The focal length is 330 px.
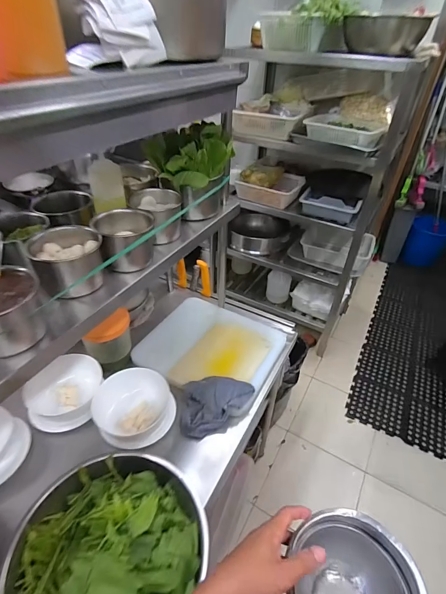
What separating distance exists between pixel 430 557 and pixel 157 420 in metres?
1.475

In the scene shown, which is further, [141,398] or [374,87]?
[374,87]

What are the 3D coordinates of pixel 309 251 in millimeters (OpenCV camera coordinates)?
(540, -284, 2043)

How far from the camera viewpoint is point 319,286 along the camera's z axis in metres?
2.144

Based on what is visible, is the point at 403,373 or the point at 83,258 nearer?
the point at 83,258

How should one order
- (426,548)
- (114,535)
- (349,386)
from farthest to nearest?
(349,386)
(426,548)
(114,535)

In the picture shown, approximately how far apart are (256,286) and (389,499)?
1.481 m

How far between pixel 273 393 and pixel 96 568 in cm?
91.1

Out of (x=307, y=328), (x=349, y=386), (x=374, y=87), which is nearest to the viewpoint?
(x=374, y=87)

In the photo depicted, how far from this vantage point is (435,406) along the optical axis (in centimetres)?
201.8

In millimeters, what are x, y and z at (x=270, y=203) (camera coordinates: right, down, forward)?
(262, -510, 1793)

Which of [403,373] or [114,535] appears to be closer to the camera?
[114,535]

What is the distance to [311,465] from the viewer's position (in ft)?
5.545

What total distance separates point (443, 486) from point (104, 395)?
5.833 feet

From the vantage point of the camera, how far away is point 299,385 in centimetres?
209.2

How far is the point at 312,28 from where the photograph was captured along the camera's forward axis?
4.286ft

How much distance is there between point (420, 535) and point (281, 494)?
62.9 cm

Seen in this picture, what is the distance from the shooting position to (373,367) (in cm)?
222.6

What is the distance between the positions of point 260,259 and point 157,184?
1423 mm

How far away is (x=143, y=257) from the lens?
0.690 m

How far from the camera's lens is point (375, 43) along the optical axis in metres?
1.247

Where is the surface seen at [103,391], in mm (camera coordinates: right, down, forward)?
(-314, 248, 860)

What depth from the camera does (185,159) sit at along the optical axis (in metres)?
0.752
